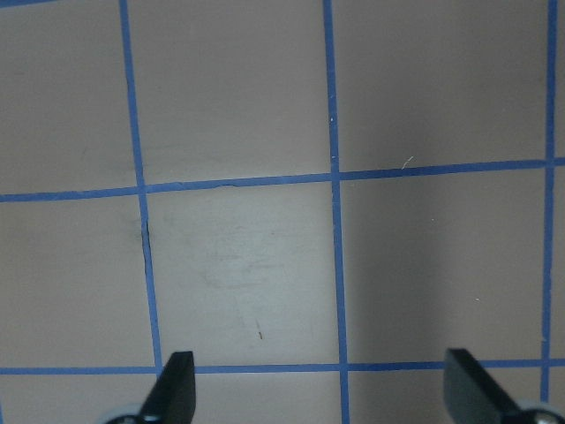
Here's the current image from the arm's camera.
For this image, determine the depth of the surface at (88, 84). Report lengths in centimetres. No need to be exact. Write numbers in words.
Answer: Fifty centimetres
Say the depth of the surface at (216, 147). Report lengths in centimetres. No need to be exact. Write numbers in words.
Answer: Forty-nine centimetres
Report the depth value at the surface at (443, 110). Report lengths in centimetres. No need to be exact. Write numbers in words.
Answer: Forty-six centimetres
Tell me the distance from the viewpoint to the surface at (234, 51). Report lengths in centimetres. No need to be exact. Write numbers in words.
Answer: Forty-seven centimetres
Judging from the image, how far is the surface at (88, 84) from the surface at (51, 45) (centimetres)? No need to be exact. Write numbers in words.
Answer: Six centimetres
